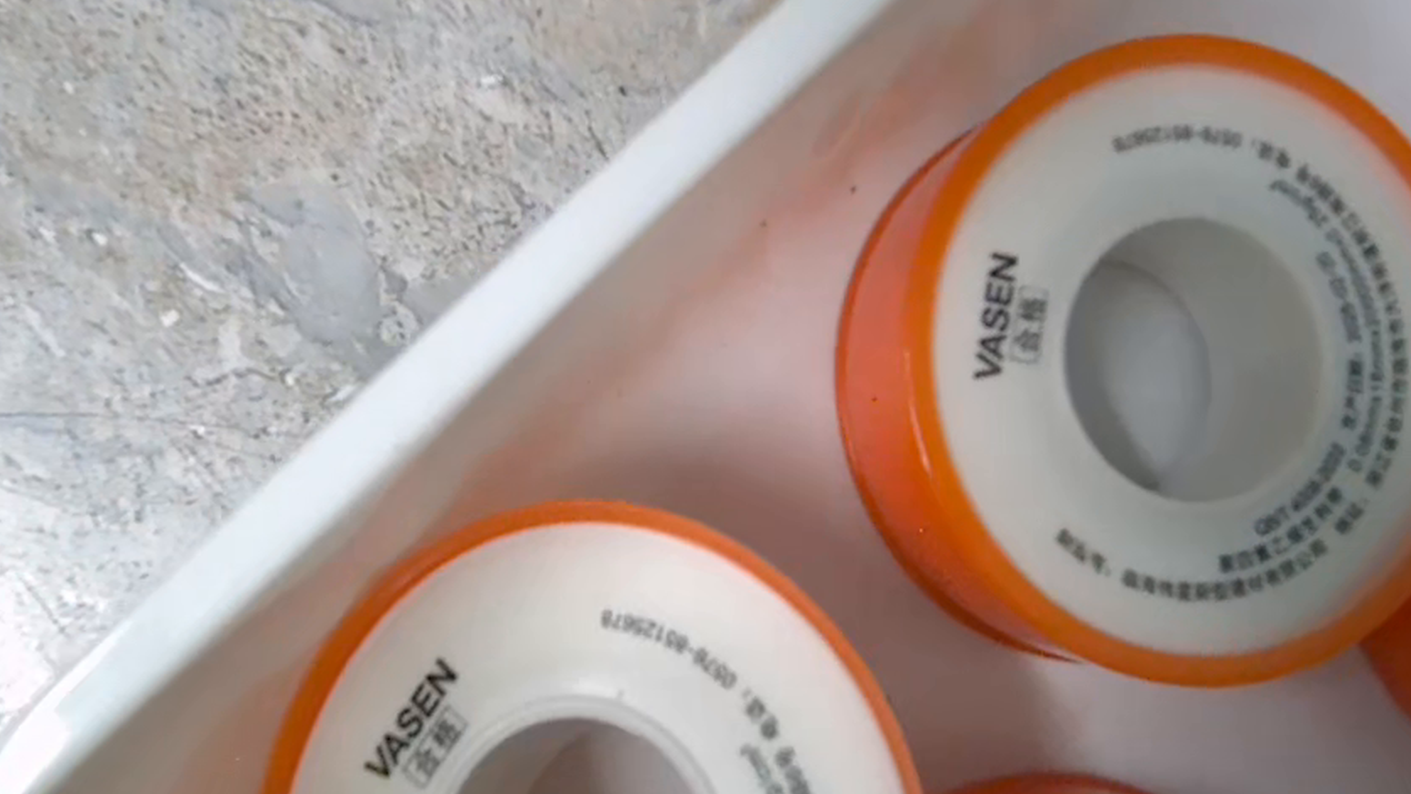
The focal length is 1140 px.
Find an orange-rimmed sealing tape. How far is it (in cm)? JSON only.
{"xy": [1194, 169], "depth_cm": 13.0}
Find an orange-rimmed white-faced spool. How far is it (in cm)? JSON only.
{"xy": [620, 783], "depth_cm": 14.3}
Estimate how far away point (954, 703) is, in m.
0.15
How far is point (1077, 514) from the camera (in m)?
0.13
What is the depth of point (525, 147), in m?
0.15
